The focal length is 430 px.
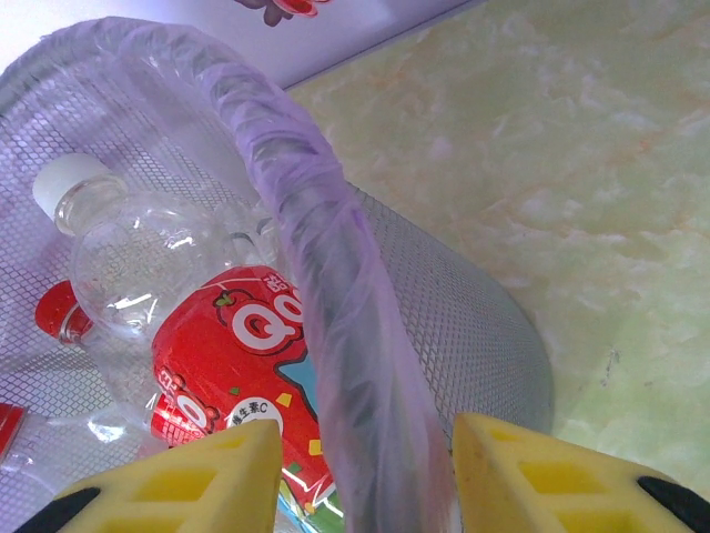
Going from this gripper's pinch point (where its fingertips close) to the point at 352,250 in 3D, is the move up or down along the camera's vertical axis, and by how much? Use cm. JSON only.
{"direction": "up", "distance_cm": 4.0}

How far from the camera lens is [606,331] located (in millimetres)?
282

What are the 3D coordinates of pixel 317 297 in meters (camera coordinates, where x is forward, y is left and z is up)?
(0.081, 0.008, -0.006)

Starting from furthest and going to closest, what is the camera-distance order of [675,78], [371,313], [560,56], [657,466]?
[560,56] → [675,78] → [657,466] → [371,313]

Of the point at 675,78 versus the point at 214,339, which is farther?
the point at 675,78

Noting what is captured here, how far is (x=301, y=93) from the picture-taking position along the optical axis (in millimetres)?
459

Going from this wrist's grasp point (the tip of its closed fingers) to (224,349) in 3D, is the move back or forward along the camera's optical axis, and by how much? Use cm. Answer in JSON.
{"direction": "forward", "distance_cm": 4.7}

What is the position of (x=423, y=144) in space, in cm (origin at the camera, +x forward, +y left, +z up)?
(37.3, -5.6, 10.6)

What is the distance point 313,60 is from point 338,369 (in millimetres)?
445

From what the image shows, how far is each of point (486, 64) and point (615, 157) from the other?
12.9 cm

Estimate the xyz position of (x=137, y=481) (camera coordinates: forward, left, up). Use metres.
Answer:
(0.066, 0.034, -0.033)

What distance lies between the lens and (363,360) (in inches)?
2.96

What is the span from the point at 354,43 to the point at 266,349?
38.4cm

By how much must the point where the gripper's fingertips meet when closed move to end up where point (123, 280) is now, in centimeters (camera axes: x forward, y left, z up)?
(7.9, 9.6, 3.1)

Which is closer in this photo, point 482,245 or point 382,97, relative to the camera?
point 482,245

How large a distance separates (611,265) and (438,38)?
242mm

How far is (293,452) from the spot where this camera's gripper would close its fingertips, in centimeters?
4.7

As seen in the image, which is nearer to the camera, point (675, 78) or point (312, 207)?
point (312, 207)

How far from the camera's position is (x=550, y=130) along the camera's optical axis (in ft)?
1.040

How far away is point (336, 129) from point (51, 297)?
0.960ft

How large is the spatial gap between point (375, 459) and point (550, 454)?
1.14 inches

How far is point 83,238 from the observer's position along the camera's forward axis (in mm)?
174

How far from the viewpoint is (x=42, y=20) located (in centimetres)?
38.6

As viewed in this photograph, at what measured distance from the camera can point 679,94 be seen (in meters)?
0.277

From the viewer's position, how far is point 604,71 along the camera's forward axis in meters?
0.303

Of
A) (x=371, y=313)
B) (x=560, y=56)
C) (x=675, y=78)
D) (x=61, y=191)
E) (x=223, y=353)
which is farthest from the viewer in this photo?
(x=560, y=56)

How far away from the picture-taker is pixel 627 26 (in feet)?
0.979
